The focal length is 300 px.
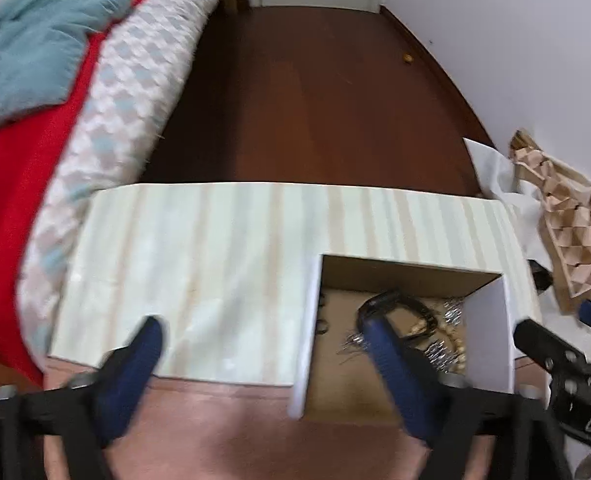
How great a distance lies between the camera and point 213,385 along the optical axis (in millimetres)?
233

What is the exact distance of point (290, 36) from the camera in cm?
137.4

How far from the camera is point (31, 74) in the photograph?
0.960ft

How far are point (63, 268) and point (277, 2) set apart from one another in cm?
218.3

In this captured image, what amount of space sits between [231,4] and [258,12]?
0.188m

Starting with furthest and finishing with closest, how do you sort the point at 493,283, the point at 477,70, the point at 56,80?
the point at 477,70
the point at 56,80
the point at 493,283

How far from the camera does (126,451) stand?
18.9cm

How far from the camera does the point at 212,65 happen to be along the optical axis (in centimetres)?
120.0

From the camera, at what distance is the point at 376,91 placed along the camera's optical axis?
116.8 cm

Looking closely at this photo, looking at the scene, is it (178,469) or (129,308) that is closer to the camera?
(178,469)

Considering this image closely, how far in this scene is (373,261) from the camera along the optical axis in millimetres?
224

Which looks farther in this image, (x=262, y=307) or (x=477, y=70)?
(x=477, y=70)

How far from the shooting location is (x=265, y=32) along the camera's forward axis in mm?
1397

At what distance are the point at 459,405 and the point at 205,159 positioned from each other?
97.4 centimetres

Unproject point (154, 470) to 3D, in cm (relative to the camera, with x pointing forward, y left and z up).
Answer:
(18.7, 11.9, -20.9)

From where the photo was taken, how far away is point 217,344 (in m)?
0.248

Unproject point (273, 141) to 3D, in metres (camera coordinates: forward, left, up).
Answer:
(0.979, 0.070, 0.336)

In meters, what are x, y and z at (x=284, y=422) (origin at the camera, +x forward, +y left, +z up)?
(0.224, 0.006, -0.157)

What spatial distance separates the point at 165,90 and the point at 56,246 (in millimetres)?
332

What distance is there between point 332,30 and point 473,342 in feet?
5.874

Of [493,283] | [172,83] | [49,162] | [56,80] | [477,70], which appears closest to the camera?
[493,283]

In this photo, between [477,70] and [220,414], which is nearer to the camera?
[220,414]
